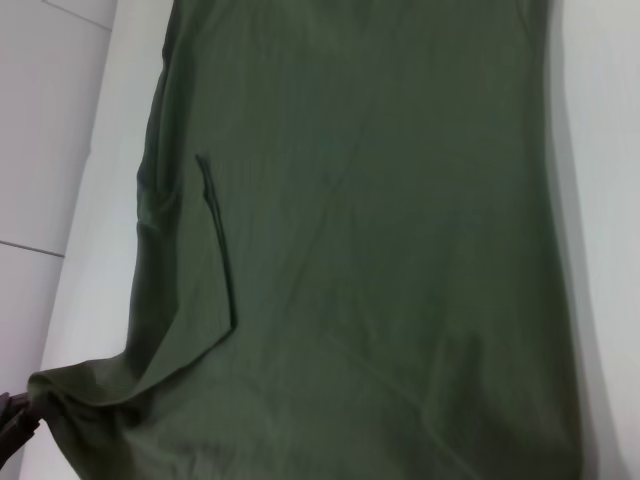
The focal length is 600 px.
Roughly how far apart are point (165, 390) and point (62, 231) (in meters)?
0.566

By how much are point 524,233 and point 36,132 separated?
88.4cm

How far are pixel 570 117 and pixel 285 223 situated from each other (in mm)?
187

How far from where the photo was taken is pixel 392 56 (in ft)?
1.046

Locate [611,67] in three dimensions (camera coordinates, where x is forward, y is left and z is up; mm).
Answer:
(221, -103, 63)

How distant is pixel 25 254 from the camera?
895 mm

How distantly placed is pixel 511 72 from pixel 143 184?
358 mm

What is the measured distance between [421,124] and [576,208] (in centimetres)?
9.4

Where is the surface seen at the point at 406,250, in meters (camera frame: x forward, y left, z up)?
(0.281, -0.037, -0.004)

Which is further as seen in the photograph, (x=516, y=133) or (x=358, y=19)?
(x=358, y=19)

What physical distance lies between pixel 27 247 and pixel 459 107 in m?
0.803

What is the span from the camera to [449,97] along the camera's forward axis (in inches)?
10.95

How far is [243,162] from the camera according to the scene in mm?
440

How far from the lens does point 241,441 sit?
354 millimetres

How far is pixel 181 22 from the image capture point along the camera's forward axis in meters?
0.647

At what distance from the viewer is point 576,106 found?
0.752 ft

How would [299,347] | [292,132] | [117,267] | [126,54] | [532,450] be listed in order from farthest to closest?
[126,54] → [117,267] → [292,132] → [299,347] → [532,450]

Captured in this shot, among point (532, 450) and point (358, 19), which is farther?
point (358, 19)

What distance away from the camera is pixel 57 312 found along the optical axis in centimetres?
85.7

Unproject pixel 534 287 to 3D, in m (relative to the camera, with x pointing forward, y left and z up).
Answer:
(0.224, -0.077, -0.016)

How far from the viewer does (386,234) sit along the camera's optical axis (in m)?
0.293

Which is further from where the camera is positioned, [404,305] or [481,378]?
[404,305]

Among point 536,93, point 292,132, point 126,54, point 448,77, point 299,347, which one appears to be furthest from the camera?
point 126,54
